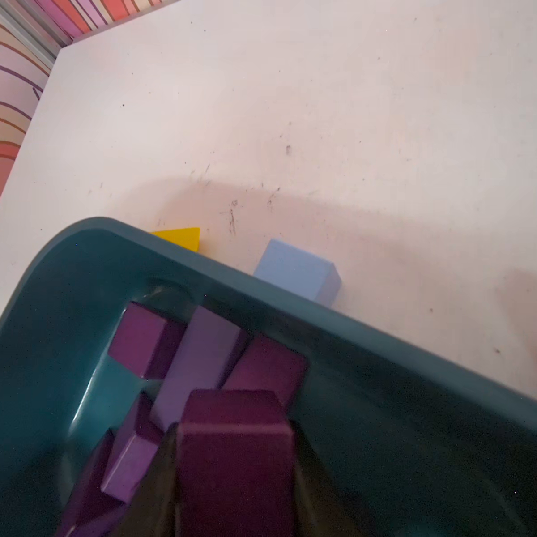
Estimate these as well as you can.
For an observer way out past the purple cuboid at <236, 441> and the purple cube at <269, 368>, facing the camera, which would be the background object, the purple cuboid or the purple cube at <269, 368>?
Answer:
the purple cuboid
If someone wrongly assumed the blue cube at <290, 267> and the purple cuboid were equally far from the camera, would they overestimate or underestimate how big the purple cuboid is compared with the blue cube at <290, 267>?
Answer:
overestimate
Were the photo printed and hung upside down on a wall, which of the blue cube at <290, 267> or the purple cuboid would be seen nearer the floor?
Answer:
the blue cube
